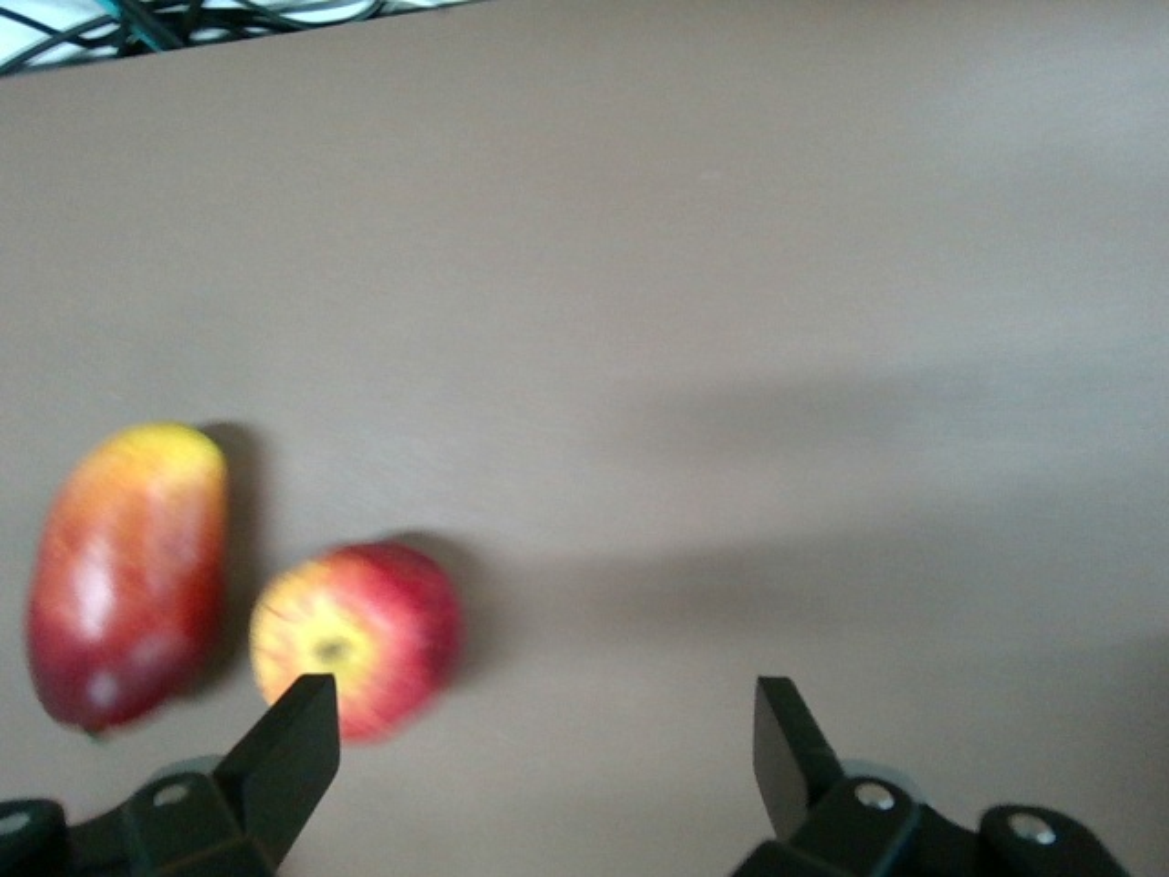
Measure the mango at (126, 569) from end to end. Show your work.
Physical size ~ 11.2 cm
Edges: (121, 725), (132, 427)
Size in the image = sqrt((132 - 121)**2 + (725 - 427)**2) = 298 px
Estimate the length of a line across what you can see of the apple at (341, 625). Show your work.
Physical size ~ 7.1 cm
Edges: (265, 589), (448, 676)
Size in the image = sqrt((448 - 265)**2 + (676 - 589)**2) = 203 px
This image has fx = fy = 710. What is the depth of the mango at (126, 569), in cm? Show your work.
Distance = focal length * physical size / size in the image = 710 * 11.2 / 298 = 26.7 cm
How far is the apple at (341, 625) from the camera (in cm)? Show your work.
Distance = focal length * physical size / size in the image = 710 * 7.1 / 203 = 24.8 cm
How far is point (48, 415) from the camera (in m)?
0.309
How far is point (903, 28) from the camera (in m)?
0.295
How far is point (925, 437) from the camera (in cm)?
29.3
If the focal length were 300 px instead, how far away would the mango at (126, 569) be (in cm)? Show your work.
Distance = focal length * physical size / size in the image = 300 * 11.2 / 298 = 11.3 cm
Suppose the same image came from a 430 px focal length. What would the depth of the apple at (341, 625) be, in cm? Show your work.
Distance = focal length * physical size / size in the image = 430 * 7.1 / 203 = 15.0 cm
